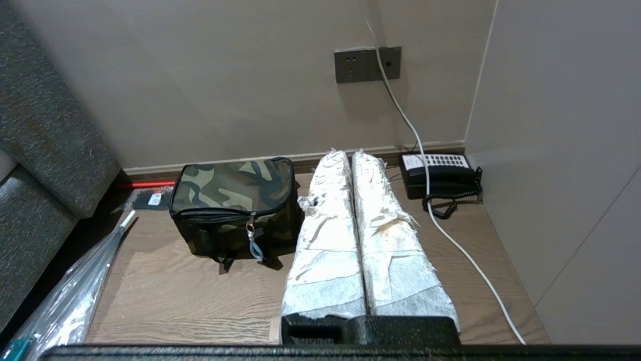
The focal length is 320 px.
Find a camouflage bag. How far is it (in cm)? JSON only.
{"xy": [234, 211], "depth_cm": 79.7}
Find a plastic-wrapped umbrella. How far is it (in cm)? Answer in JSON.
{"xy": [56, 325], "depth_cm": 75.0}
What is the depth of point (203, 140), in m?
1.04
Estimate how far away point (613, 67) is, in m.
0.48
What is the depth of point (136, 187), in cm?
113.9
